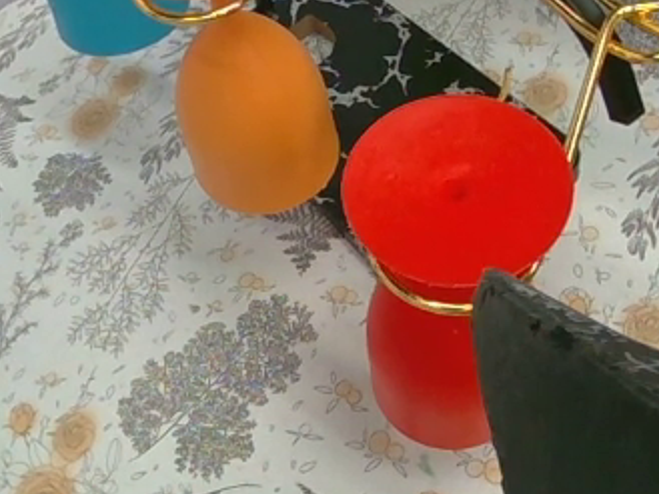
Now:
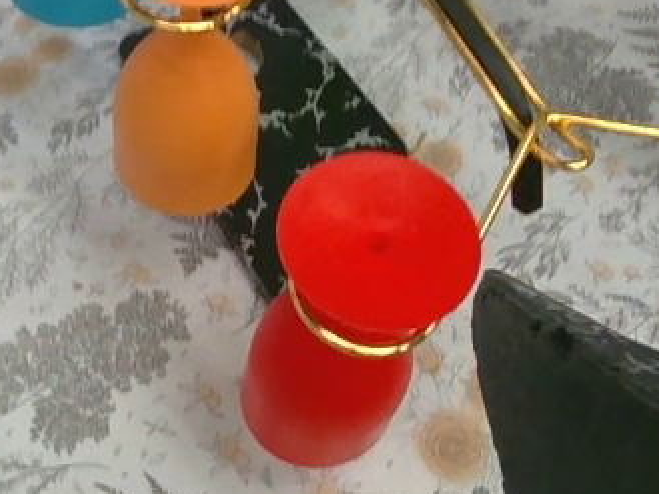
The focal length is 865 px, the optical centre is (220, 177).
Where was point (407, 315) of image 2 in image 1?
[504, 259]
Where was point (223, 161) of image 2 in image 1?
[298, 146]
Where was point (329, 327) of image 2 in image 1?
[421, 292]
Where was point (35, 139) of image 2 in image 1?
[127, 173]
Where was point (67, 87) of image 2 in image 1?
[147, 115]
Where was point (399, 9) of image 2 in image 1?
out of view
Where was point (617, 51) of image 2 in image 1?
out of view
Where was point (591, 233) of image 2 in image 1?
out of view
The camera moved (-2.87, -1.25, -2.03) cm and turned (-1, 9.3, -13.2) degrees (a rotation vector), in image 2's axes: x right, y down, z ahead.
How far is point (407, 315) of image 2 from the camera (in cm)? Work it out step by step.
In image 1: (504, 259)
Lens distortion: small
With the camera's turn undone = (504, 259) rotated by (1, -9.3, 13.2) degrees = (333, 286)
Disparity in x = 333 − 407 = -74 px
Pixels from centre = 333 − 220 = 113 px
Depth = (focal length × move right − pixels from centre × move ahead) ÷ disparity = (865 × (-2.87) − 113 × (-2.03)) ÷ (-74) = (-2482.55 − (-229.39)) ÷ (-74) = -2253.16 ÷ (-74) = 30.4 cm
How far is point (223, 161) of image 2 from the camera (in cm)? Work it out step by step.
In image 1: (298, 146)
Lens distortion: small
With the camera's turn undone = (298, 146) rotated by (1, -9.3, 13.2) degrees = (165, 134)
Disparity in x = 165 − 223 = -58 px
Pixels from centre = 165 − 220 = -55 px
Depth = (focal length × move right − pixels from centre × move ahead) ÷ disparity = (865 × (-2.87) − (-55) × (-2.03)) ÷ (-58) = (-2482.55 − 111.65) ÷ (-58) = -2594.2 ÷ (-58) = 44.7 cm
